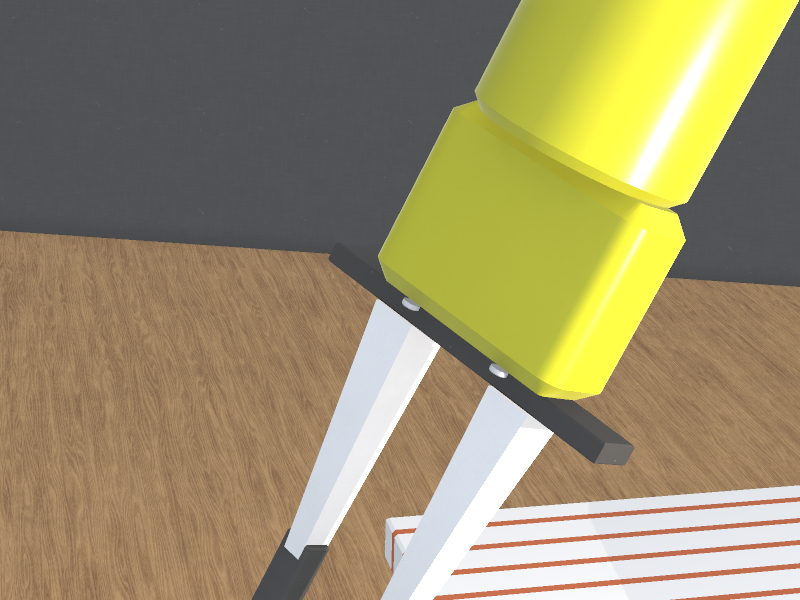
Q: What's the depth of point [434, 108] in this frame? A rough figure will do. Answer in a sentence.
A: The distance from the camera to point [434, 108] comes out to 14 ft.
Q: distance from camera to point [112, 271]? A rough figure will do. Answer in a sentence.
A: The distance between the lens and point [112, 271] is 14 ft.
Q: Can you tell how far point [98, 582] is from the camera? A rough figure will do. Answer in a sentence.
A: The photo places point [98, 582] at a depth of 9 ft.
